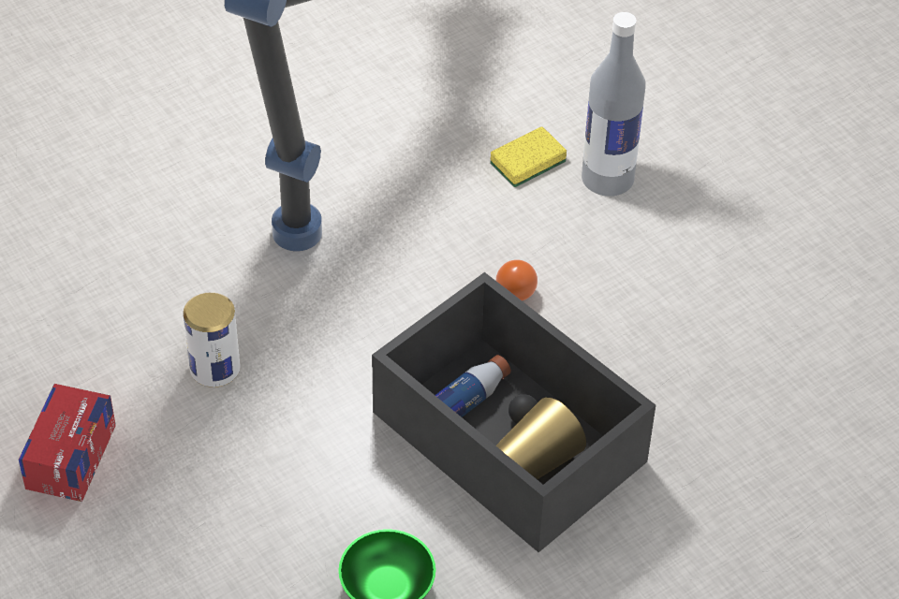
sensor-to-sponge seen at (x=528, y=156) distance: 3.01 metres
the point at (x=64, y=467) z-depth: 2.60 metres
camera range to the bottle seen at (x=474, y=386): 2.72 metres
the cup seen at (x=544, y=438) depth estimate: 2.62 metres
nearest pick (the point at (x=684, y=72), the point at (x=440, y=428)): the point at (x=440, y=428)
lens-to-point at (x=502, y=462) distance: 2.55 metres
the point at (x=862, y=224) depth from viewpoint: 2.97 metres
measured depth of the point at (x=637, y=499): 2.66 metres
